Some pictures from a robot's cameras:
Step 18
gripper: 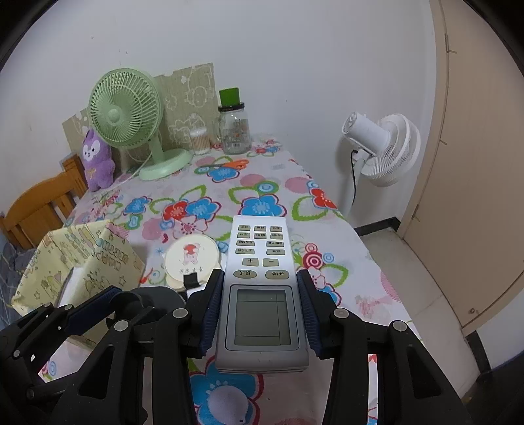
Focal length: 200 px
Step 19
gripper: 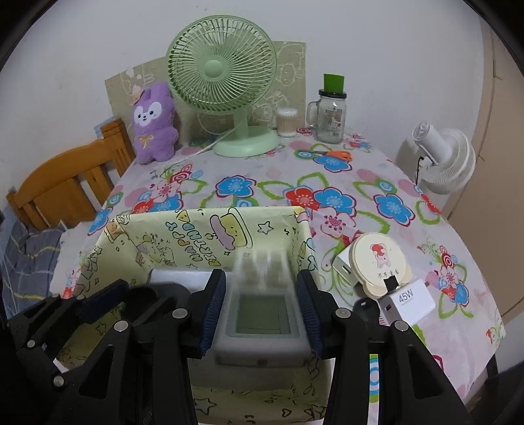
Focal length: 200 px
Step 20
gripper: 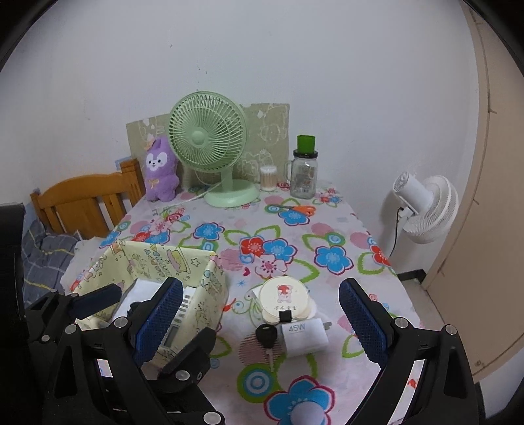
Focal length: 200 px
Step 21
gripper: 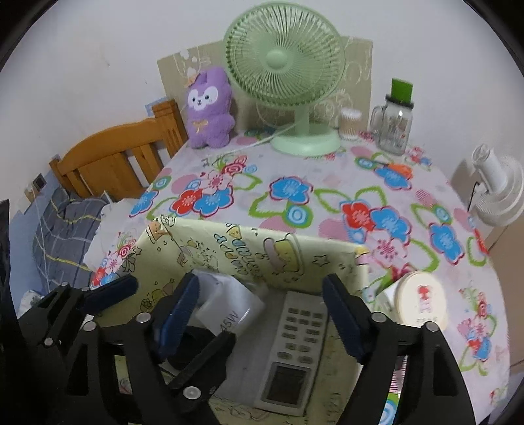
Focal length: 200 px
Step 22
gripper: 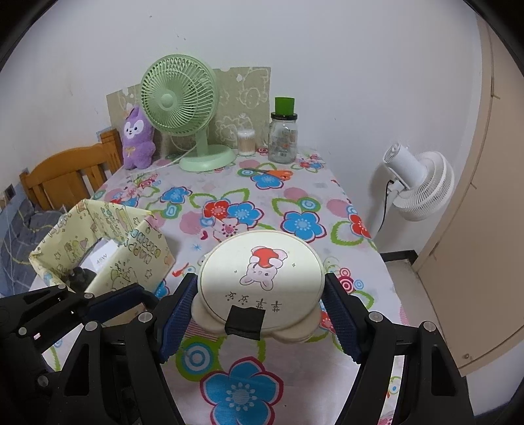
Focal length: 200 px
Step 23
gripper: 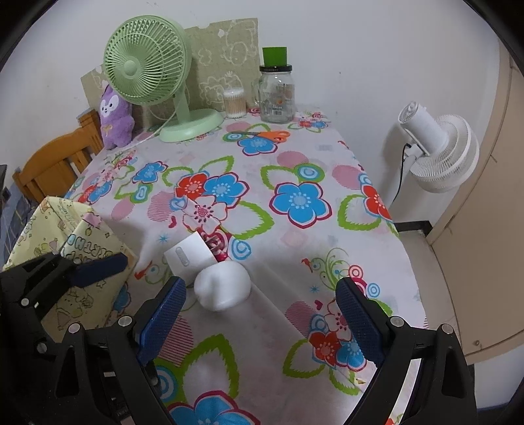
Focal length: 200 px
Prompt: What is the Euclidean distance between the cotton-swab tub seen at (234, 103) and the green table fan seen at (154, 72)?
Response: Approx. 230 mm

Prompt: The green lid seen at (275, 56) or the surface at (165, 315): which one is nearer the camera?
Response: The surface at (165, 315)

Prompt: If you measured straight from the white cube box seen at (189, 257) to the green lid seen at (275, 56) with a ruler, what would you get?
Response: Approx. 407 mm

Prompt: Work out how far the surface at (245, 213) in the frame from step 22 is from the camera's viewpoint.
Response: Approx. 375 mm

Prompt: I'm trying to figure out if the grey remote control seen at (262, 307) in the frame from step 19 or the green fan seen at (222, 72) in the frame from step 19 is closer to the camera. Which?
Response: The grey remote control

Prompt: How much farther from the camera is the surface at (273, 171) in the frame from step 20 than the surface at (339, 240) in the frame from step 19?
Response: 365 mm

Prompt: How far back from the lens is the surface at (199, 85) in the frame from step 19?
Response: Approx. 292 mm

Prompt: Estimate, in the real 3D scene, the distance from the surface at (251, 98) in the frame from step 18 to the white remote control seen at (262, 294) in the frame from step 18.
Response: Approx. 637 mm

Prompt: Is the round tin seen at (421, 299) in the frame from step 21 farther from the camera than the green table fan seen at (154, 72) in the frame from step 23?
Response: No

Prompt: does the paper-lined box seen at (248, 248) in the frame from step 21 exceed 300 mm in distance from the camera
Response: No

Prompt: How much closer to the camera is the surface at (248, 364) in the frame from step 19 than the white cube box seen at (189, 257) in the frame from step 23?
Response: 113 mm

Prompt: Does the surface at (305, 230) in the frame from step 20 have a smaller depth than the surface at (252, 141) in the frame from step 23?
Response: No

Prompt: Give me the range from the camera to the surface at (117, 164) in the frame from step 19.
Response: Approx. 504 mm

